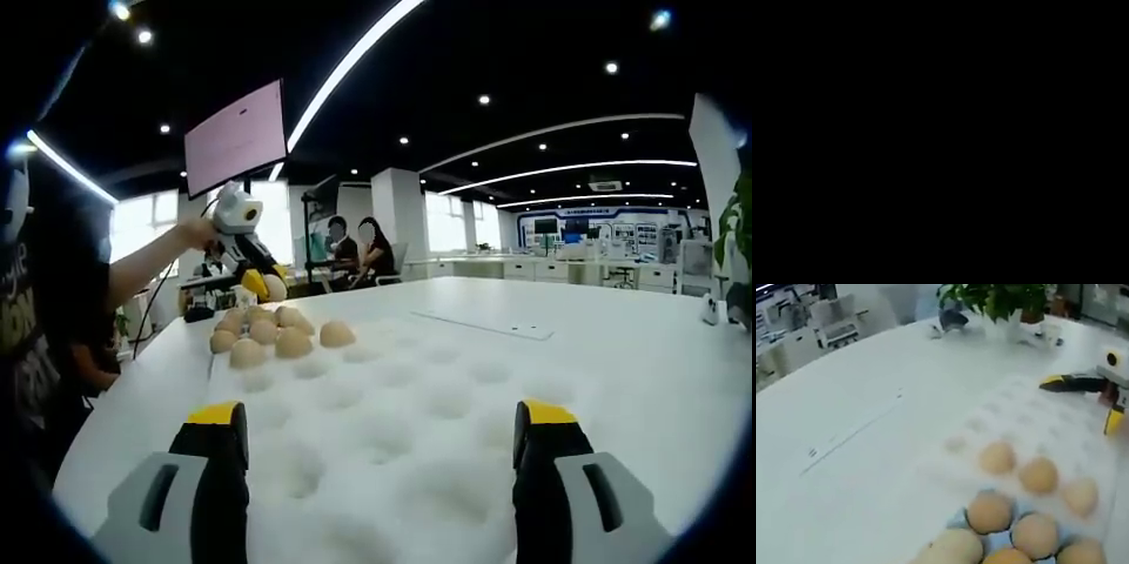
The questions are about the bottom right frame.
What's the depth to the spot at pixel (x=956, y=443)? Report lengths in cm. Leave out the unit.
27.9
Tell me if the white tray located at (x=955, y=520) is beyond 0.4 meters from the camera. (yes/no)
no
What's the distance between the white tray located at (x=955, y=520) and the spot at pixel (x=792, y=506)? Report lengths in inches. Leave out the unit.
8.8
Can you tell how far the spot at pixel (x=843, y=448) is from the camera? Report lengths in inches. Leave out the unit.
13.1
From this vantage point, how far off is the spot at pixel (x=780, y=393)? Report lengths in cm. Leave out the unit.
58.4
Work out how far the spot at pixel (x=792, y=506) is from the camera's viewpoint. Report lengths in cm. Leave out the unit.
24.3
